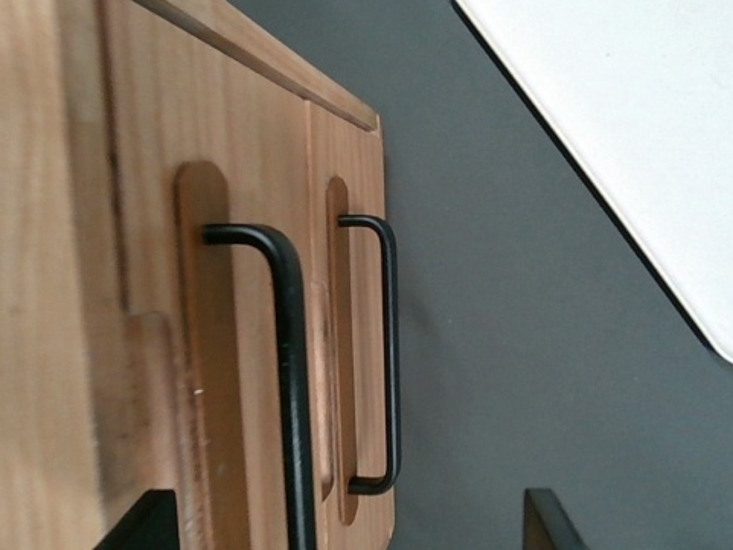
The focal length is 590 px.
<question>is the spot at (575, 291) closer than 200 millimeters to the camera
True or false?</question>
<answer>false</answer>
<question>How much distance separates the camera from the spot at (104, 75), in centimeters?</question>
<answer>roughly 15.8 centimeters</answer>
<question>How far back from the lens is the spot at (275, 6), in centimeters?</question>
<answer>roughly 47.2 centimeters</answer>
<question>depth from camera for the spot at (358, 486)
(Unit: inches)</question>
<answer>roughly 13.8 inches</answer>
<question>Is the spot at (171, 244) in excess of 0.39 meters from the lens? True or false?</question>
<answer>false</answer>
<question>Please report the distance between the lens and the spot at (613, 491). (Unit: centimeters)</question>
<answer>roughly 44.1 centimeters</answer>
